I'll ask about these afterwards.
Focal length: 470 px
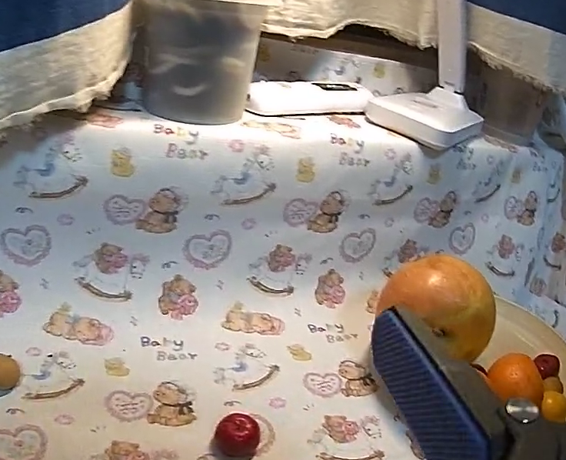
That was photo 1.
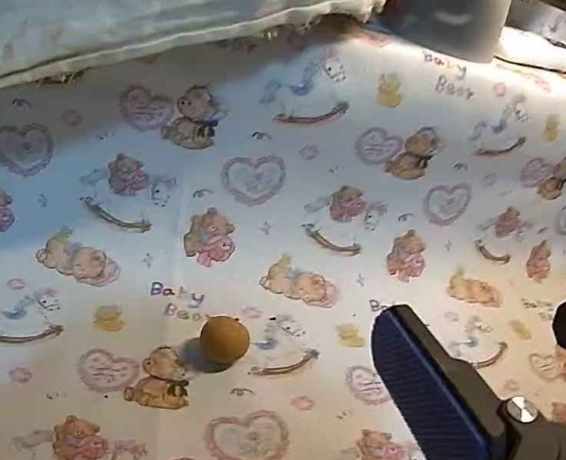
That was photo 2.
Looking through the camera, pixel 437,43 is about 26.1 cm away.
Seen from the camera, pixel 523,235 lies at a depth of 33.2 cm.
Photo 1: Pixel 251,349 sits 33.8 cm from the camera.
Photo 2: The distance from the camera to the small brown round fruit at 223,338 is 21.7 cm.
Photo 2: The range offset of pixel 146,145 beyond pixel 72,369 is 4.6 cm.
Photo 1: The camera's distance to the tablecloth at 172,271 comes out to 34.4 cm.
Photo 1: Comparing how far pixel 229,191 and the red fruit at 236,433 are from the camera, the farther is pixel 229,191.
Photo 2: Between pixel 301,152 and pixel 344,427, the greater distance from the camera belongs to pixel 301,152.
